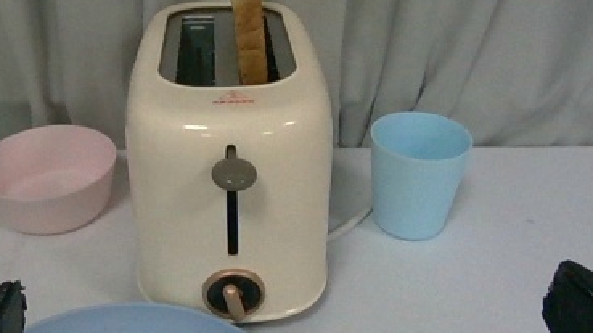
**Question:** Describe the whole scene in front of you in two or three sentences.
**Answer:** A cream toaster with a grey lever and a dial sits on a white tabletop, with bread poking out of the top. A pink bowl is to its left, a light blue cup is to its right, and the rim of a blue dish shows in front. A grey curtain hangs behind everything, and parts of your dark gripper show at the lower edges.

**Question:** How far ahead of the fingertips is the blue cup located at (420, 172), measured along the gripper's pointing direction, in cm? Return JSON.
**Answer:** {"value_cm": 31.5}

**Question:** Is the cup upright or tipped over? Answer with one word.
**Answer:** Upright

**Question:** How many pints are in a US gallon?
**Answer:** There are eight pints in a US gallon.

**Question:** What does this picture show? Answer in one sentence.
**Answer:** A cream toaster with a slice of bread sticking out of it stands on a white surface, with a pink bowl, a light blue cup and part of a blue dish around it.

